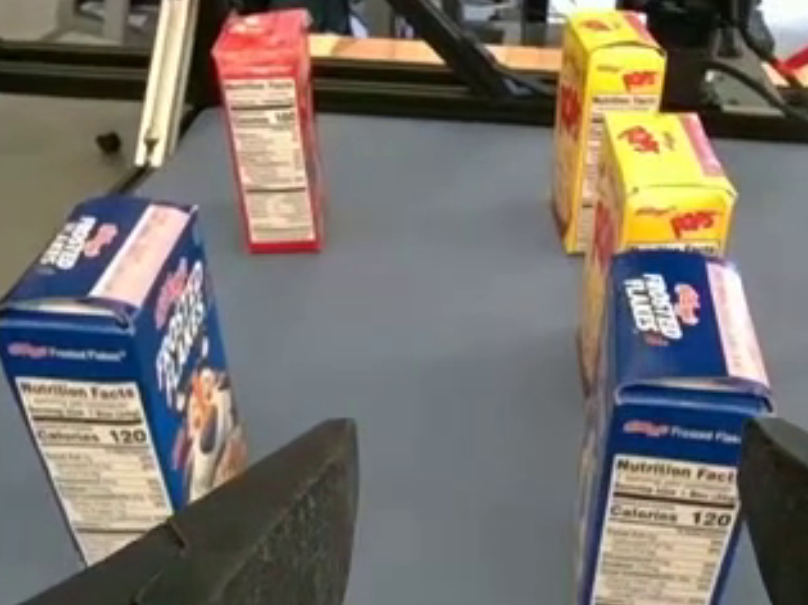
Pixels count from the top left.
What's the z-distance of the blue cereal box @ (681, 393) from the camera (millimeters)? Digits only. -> 211
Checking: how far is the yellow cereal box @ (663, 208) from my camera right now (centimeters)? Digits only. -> 31.0
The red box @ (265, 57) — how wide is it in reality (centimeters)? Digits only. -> 4.5
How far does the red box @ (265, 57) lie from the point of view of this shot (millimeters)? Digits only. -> 423
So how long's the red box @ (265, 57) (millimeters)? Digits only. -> 129
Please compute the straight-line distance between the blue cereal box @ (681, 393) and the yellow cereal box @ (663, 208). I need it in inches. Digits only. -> 4.6
